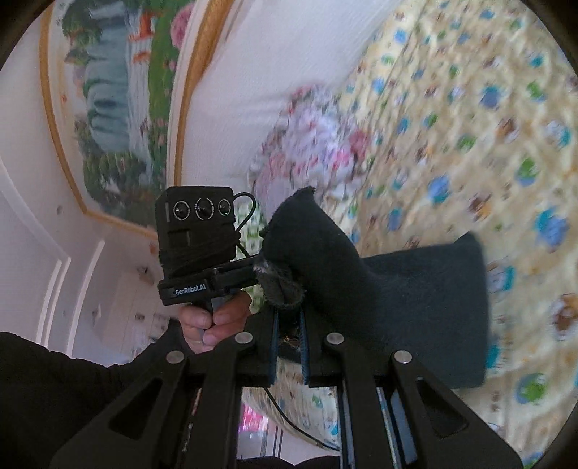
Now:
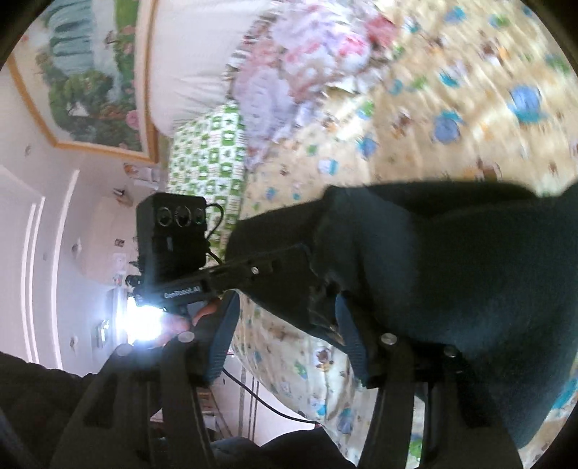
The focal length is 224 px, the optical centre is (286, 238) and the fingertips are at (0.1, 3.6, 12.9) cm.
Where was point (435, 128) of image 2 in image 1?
[388, 222]
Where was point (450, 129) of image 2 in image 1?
[395, 222]
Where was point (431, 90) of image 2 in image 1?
[388, 194]
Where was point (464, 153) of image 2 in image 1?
[401, 236]
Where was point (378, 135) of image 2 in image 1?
[360, 229]
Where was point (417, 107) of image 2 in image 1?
[380, 208]
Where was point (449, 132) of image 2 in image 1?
[395, 224]
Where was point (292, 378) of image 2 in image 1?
[310, 412]
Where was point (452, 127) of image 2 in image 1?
[396, 220]
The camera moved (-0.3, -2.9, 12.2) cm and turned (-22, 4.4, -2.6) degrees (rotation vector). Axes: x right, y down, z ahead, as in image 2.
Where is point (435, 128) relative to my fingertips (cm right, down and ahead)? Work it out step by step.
In image 1: (388, 222)
Lens distortion: too large to triangulate
Depth by eye ≈ 13.4 cm
Right of the camera ≈ 12.0 cm
Down from the camera ≈ -8.8 cm
Offset = (right, down, depth) − fingertips = (12.0, -8.8, 13.4) − (0.1, 3.6, 12.9) = (11.9, -12.4, 0.5) cm
If I closed now, would that point be between the fingertips? no
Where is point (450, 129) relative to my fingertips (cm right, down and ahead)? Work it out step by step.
In image 1: (395, 222)
Lens distortion: too large to triangulate
Depth by eye ≈ 12.1 cm
Right of the camera ≈ 12.5 cm
Down from the camera ≈ -8.3 cm
Offset = (right, down, depth) − fingertips = (12.5, -8.3, 12.1) − (0.1, 3.6, 12.9) = (12.4, -11.9, -0.8) cm
If I closed now, would that point be between the fingertips? no
